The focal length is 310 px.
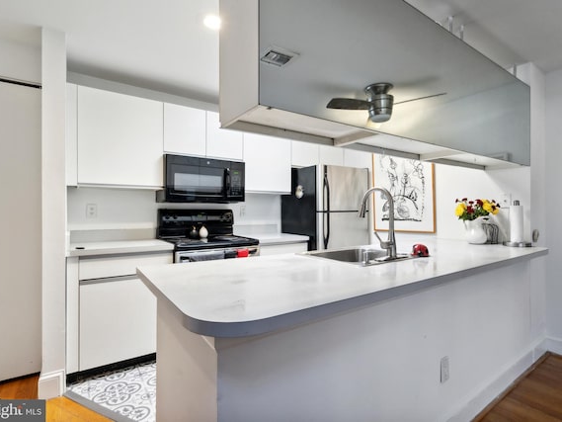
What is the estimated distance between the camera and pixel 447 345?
64.8 inches

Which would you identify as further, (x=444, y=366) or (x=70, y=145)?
(x=70, y=145)

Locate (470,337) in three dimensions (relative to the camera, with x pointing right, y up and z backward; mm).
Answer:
(1113, -742, -1800)

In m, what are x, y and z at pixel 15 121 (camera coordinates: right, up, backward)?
(-1.92, 0.65, -2.35)

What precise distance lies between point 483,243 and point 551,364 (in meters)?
1.09

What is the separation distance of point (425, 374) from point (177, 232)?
7.84 feet

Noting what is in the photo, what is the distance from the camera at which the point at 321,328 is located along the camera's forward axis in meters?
1.13

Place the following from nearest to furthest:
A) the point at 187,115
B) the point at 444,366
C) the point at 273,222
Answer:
1. the point at 444,366
2. the point at 187,115
3. the point at 273,222

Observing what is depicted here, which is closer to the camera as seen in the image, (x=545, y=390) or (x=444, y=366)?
(x=444, y=366)

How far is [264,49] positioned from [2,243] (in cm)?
241

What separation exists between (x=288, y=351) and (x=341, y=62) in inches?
44.3

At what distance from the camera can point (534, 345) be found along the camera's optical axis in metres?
2.44

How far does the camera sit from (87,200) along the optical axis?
2782mm

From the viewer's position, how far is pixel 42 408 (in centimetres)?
184

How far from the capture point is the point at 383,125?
1407 millimetres

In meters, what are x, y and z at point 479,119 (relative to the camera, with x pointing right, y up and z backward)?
(1.27, 0.59, -1.96)

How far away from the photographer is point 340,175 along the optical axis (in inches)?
136

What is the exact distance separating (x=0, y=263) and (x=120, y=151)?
3.71ft

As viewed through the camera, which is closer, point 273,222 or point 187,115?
point 187,115

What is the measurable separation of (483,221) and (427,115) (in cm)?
134

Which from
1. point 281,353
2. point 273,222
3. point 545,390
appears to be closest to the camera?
point 281,353

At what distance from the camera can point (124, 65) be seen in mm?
2628

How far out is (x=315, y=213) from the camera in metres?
3.32
